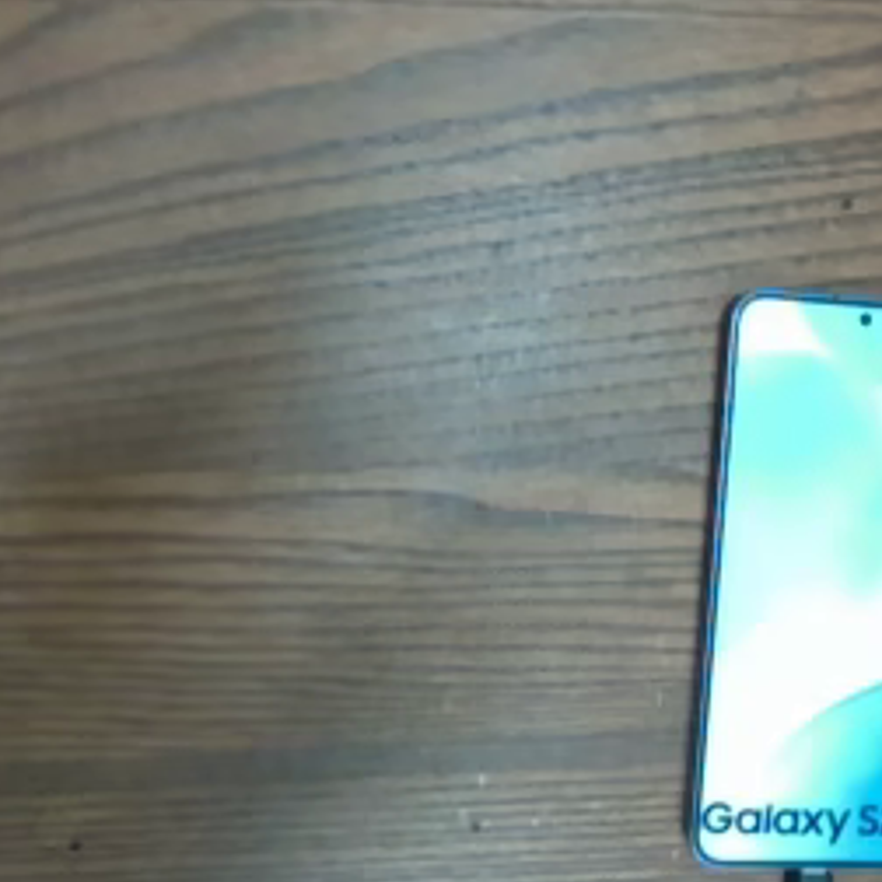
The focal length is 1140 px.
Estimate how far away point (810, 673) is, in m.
0.313
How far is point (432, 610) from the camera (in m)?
0.304
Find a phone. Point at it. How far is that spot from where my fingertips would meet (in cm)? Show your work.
Where the fingertips would meet: at (467, 873), depth ~ 9.5 cm
Phone: at (852, 376), depth ~ 30.9 cm
Forward = object depth - fingertip depth = 30.9 - 9.5 = 21.4 cm
Right of the fingertips ~ 10.2 cm
Down from the fingertips ~ -5.9 cm
Distance = sqrt(forward**2 + right**2 + down**2) = sqrt(21.4**2 + 10.2**2 + (-5.9)**2) = 24.4 cm
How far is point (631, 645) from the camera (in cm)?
31.3
